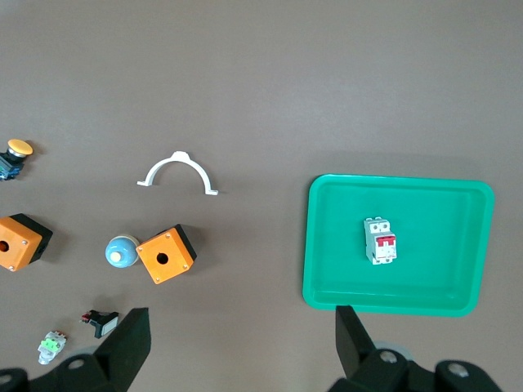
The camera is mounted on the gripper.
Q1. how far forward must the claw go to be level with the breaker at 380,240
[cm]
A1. 37.2 centimeters

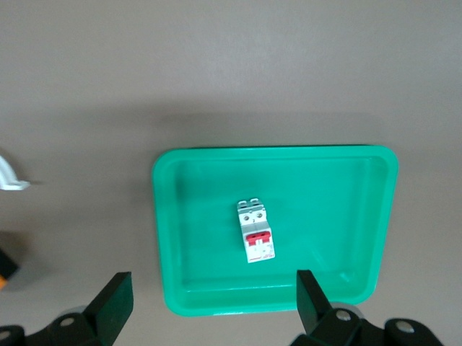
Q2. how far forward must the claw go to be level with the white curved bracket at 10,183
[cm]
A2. 20.0 centimeters

